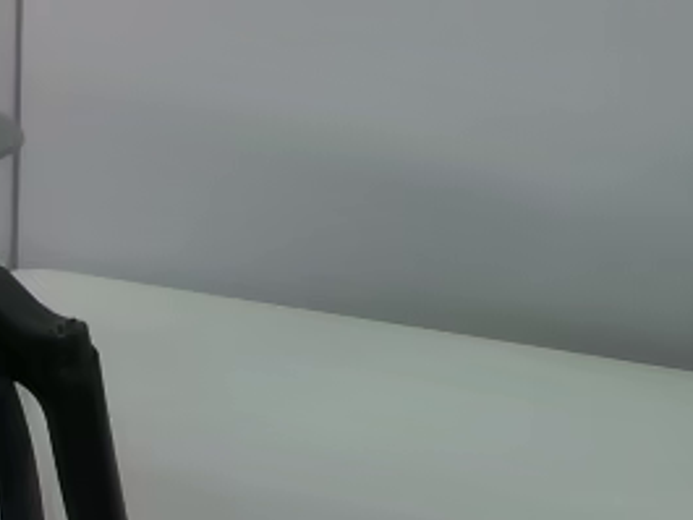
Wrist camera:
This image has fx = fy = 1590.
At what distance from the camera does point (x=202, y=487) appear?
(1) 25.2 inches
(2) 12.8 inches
1
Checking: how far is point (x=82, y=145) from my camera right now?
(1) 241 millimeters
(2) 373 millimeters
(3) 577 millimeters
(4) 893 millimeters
4
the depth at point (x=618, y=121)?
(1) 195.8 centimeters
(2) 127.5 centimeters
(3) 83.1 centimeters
3
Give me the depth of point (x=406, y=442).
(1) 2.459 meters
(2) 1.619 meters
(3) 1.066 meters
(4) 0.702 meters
4
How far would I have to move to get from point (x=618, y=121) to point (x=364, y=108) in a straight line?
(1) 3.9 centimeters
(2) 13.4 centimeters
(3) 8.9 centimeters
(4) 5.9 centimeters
2
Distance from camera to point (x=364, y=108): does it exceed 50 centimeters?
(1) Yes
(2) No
1
